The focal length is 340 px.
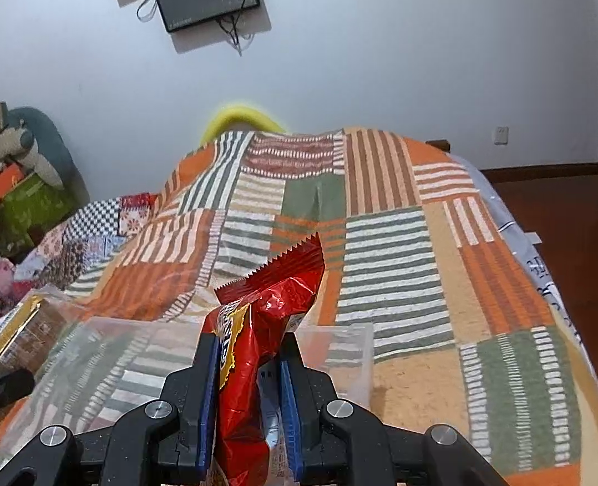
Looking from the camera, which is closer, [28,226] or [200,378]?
[200,378]

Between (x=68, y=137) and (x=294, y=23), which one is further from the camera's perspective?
(x=68, y=137)

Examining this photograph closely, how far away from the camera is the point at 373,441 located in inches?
2.64

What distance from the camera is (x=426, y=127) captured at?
1.45 meters

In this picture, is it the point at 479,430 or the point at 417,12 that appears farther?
the point at 417,12

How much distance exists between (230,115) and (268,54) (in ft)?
1.04

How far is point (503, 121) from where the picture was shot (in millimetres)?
1400

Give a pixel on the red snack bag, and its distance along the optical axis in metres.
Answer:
(254, 393), 0.087 metres

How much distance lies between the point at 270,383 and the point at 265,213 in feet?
1.53

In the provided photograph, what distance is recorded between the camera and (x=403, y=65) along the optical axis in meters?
1.29

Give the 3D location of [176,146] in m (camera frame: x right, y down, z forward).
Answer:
(-0.559, -0.460, 1.485)

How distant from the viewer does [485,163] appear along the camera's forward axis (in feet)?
5.05

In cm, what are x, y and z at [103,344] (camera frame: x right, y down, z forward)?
(-21.5, 11.3, 32.6)

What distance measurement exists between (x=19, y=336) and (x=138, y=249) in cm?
40.4

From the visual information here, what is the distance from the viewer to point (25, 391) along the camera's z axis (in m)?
0.14

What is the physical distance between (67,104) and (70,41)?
32.9 centimetres

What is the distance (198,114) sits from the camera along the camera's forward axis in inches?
55.29

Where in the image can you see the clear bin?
(343, 354)

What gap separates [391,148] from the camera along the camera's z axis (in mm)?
627
